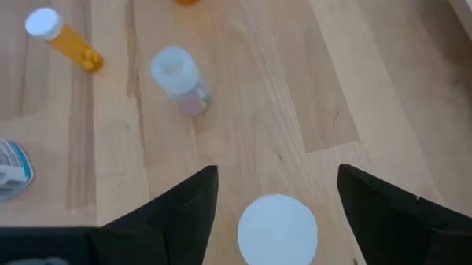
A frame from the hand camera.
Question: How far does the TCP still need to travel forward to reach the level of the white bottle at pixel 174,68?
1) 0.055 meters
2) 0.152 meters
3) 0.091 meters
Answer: 3

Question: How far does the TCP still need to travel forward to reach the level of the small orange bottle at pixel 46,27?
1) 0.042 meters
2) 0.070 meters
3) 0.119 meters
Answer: 3

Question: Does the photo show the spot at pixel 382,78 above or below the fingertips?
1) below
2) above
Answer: 2

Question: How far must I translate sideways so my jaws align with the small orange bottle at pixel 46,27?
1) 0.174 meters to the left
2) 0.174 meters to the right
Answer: 1

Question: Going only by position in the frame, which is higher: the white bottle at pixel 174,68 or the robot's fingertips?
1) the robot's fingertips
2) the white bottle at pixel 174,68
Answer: 2

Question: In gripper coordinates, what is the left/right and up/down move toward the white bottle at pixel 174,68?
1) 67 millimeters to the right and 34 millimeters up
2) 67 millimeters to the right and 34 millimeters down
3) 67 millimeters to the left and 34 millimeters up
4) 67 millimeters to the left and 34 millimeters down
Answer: 3

